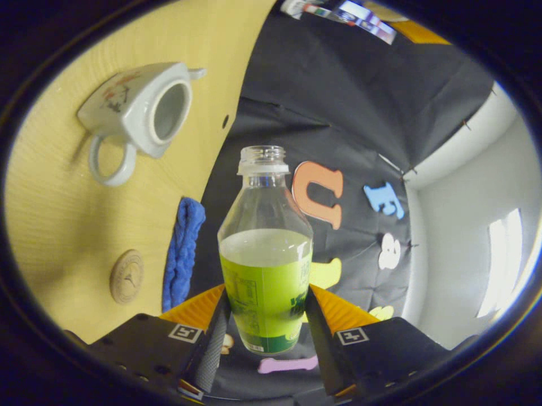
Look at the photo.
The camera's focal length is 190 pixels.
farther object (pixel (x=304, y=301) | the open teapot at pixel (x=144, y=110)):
pixel (x=304, y=301)
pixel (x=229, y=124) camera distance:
763 mm
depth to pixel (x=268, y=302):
90 mm
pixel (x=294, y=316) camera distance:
100 mm
